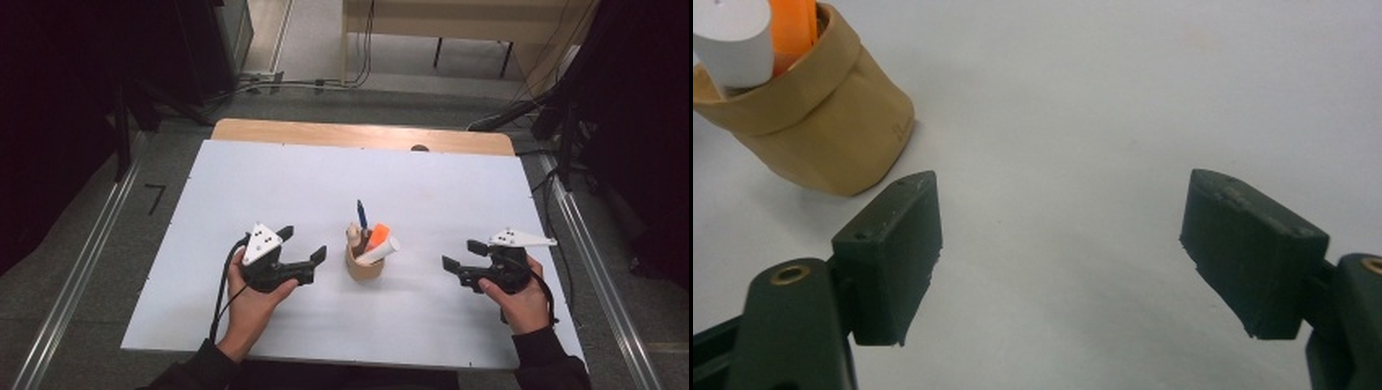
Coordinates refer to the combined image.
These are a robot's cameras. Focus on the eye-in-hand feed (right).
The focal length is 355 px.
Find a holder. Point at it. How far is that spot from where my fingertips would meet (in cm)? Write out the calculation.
Where the fingertips would meet: at (1065, 216), depth ≈ 11.2 cm
Holder: at (824, 122), depth ≈ 16.5 cm
Ahead = object depth − fingertip depth = 16.5 − 11.2 = 5.3 cm
Right of the fingertips ≈ -10.9 cm
Down from the fingertips ≈ -4.0 cm
Total distance = √(ahead² + right² + down²) = √(5.3² + (-10.9)² + (-4.0)²) = 12.8 cm
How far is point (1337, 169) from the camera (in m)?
0.160
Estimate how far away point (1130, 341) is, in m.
0.136
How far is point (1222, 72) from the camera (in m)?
0.207
